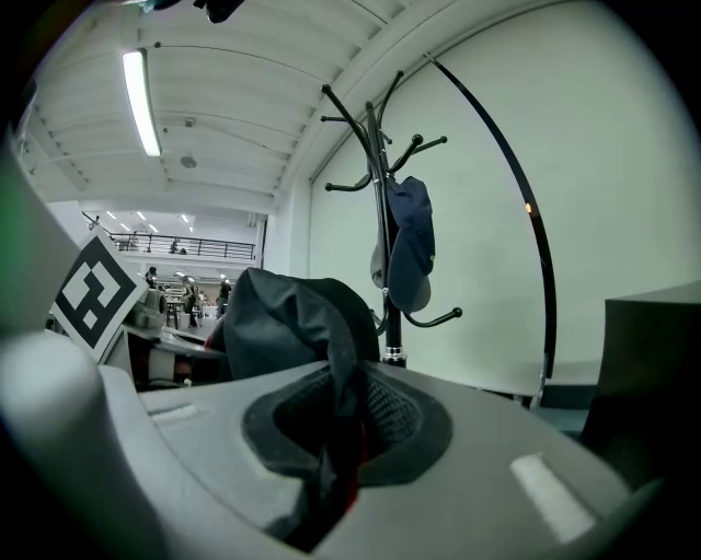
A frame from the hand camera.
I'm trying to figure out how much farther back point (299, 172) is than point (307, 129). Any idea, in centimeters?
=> Approximately 44 cm
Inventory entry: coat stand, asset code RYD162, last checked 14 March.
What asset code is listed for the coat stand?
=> RYD162
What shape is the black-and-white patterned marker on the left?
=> It is a square, tilted so it looks like a diamond.
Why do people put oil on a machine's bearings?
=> Oil reduces friction and wear, so the parts turn smoothly and last longer.
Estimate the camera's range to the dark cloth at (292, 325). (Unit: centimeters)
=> Approximately 11 cm
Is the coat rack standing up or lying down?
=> The coat rack is standing upright.
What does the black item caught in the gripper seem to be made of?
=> It seems to be made of soft fabric.
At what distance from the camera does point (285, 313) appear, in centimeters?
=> Approximately 11 cm
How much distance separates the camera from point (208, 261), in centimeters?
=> Approximately 607 cm
